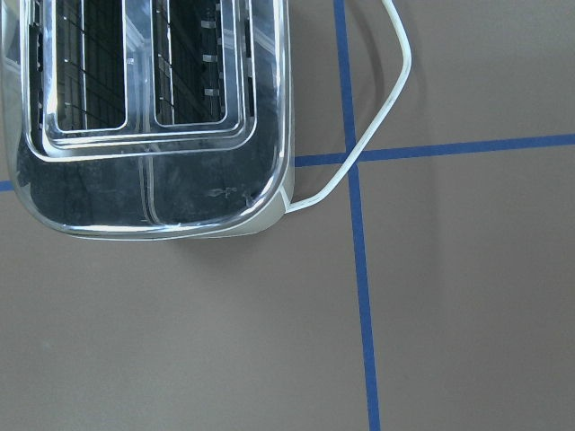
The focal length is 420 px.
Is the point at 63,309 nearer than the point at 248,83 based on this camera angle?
No

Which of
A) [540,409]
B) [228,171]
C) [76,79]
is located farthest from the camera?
[540,409]

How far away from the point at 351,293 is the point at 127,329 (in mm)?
215

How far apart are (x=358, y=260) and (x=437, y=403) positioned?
5.85 inches

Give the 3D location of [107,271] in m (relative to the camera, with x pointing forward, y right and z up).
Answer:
(0.399, -0.172, -0.052)

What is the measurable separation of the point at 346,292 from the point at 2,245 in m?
0.335

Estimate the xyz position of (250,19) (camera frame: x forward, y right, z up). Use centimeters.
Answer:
(21.7, -1.9, 10.3)

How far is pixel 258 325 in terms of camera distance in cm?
39.1

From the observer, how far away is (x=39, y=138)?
0.723 ft

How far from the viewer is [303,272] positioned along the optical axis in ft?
1.284

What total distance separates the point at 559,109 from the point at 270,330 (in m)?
0.340

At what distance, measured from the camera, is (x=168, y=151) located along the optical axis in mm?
214

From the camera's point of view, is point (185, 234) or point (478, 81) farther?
point (478, 81)

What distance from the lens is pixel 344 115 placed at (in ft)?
1.300

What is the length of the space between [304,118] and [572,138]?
0.251 metres

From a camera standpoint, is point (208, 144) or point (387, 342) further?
point (387, 342)

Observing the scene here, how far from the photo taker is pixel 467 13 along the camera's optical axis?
39.5 cm

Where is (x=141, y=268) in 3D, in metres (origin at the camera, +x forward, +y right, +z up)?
(0.398, -0.139, -0.049)

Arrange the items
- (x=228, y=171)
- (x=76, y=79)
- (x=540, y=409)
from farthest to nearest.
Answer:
(x=540, y=409), (x=76, y=79), (x=228, y=171)

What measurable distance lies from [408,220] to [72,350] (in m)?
0.341

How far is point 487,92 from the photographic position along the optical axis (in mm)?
391

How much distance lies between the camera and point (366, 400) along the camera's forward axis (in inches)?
15.12

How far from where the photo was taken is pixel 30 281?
0.401 meters
